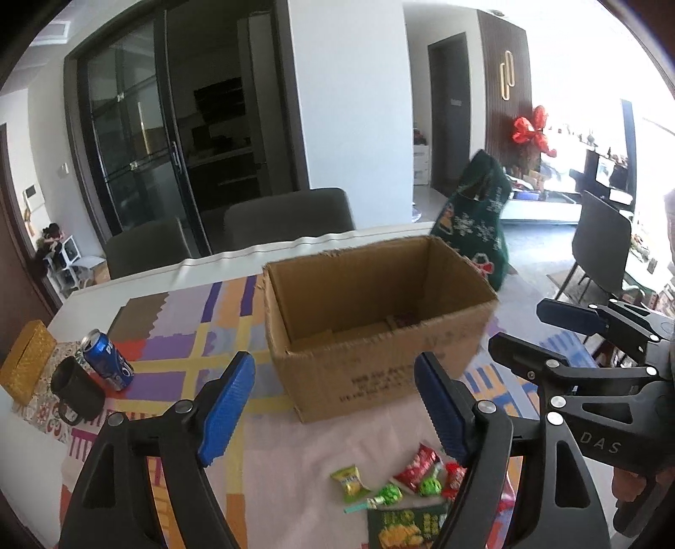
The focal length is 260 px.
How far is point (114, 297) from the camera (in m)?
0.574
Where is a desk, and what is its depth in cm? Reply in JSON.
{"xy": [139, 282], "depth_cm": 62.1}
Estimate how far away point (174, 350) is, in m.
0.405
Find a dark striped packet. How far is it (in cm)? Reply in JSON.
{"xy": [403, 318], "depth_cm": 40.7}
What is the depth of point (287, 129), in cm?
118.2
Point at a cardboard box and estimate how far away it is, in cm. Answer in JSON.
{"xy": [379, 371], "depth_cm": 24.6}
